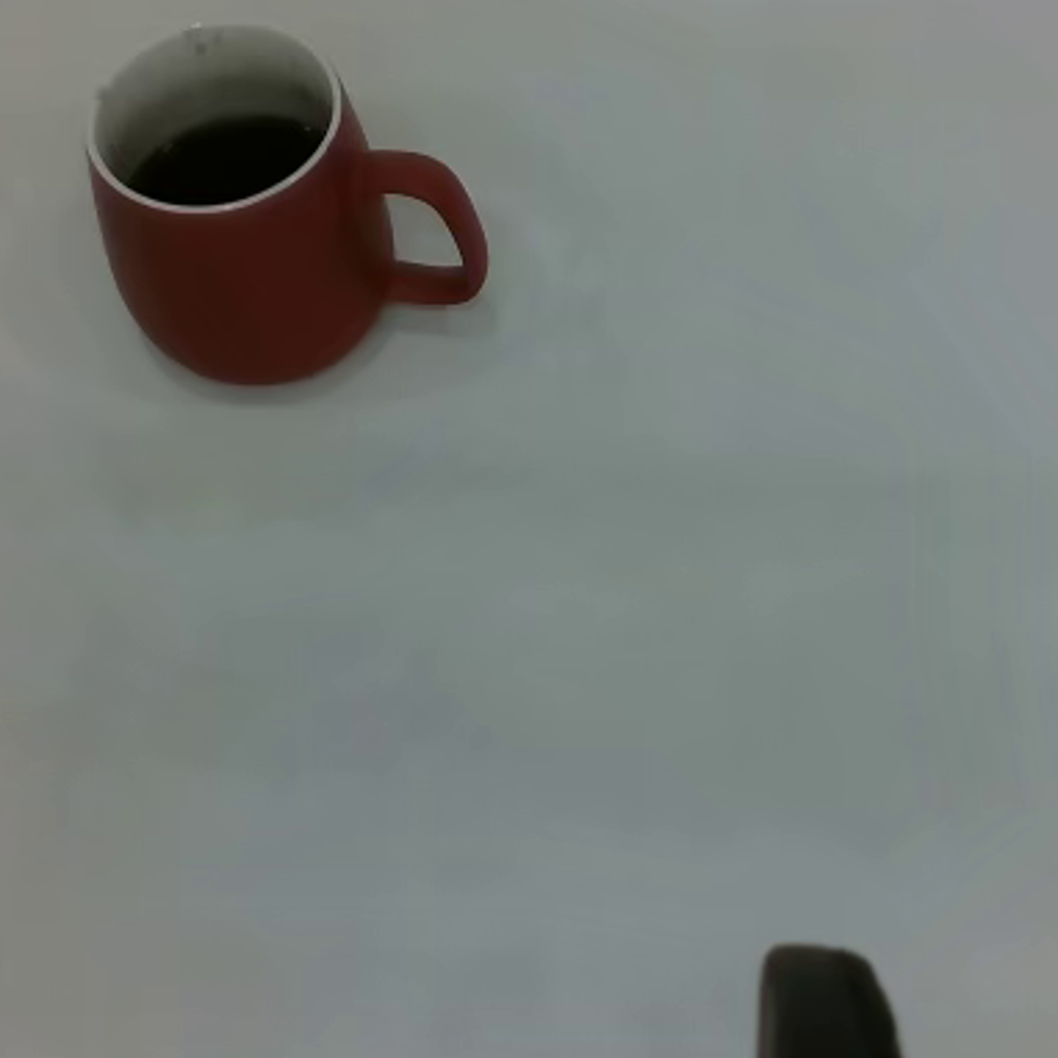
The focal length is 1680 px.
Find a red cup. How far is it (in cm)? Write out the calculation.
Position in the image: (253, 289)
Opposite edges: (190, 30), (346, 351)
Span in pixels = √((346 - 190)² + (351 - 30)²) = 357 px
Actual span ≈ 11.2 cm
Depth = focal length × actual span / span in pixels = 1680 × 11.2 / 357 = 52.7 cm
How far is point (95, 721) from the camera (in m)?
0.519
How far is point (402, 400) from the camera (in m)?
0.576
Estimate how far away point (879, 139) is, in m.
0.630
